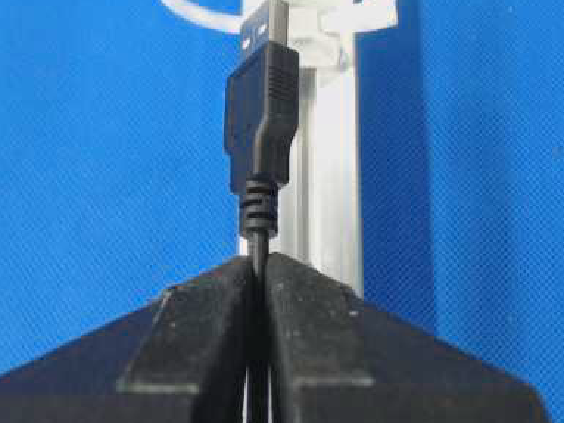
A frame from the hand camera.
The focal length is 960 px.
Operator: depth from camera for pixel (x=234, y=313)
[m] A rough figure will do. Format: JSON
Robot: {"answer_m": 0.13}
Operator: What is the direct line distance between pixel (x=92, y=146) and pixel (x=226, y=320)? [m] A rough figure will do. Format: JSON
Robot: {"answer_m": 0.15}
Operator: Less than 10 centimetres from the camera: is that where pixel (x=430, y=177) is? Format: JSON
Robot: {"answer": false}
